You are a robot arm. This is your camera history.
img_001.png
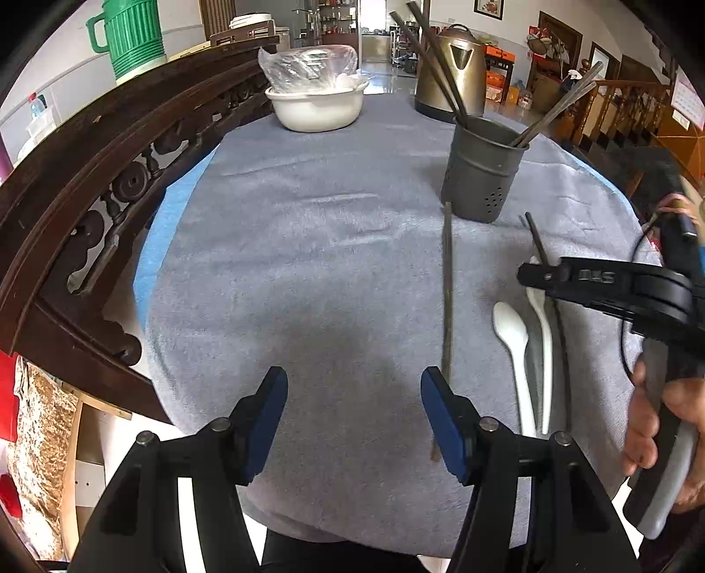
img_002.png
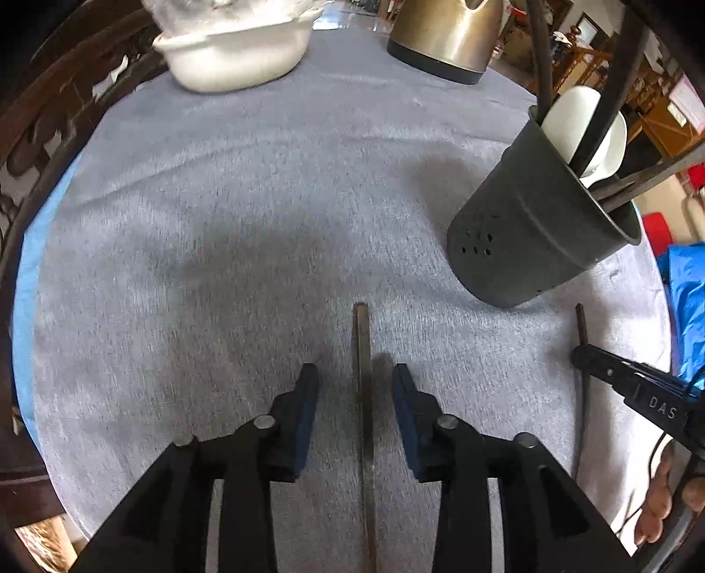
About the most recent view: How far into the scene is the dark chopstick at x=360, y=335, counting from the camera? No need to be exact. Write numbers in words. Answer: Six inches
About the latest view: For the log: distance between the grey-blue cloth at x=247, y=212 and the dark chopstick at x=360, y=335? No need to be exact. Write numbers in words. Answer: Four inches
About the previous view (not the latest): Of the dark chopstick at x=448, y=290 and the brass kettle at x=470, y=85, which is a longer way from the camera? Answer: The brass kettle
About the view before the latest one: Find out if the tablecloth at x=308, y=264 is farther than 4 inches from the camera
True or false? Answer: True
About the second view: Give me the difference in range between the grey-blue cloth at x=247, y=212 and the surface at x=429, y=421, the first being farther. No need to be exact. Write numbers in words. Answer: Three inches
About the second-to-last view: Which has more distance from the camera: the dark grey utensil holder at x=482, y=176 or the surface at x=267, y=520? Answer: The dark grey utensil holder at x=482, y=176
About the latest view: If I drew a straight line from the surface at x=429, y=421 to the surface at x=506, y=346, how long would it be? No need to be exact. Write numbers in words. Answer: Four inches
